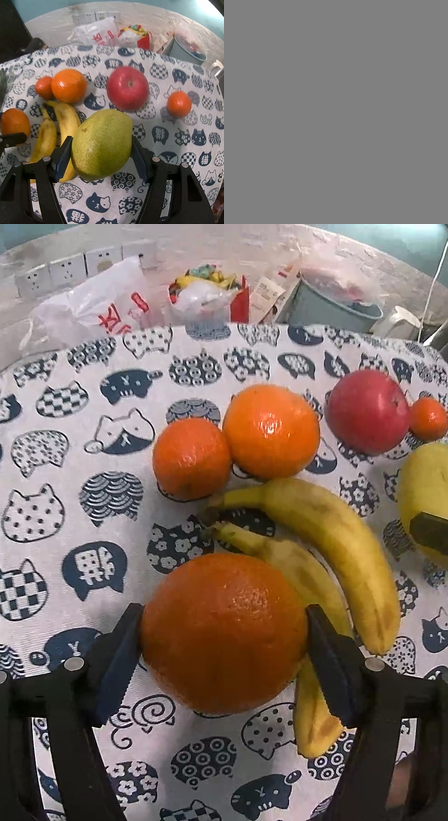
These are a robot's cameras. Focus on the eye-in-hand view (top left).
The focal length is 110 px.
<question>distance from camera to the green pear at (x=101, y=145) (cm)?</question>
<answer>In this image, the depth of the green pear at (x=101, y=145) is roughly 7.9 cm.</answer>
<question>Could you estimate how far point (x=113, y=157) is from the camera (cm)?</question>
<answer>Looking through the camera, point (x=113, y=157) is about 8.0 cm away.</answer>
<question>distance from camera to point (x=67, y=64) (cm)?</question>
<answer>The distance between the camera and point (x=67, y=64) comes out to 22.1 cm.</answer>
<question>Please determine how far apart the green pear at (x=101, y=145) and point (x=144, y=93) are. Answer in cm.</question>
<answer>The distance from the green pear at (x=101, y=145) to point (x=144, y=93) is 10.4 cm.</answer>
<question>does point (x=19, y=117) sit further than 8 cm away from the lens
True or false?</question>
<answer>True.</answer>
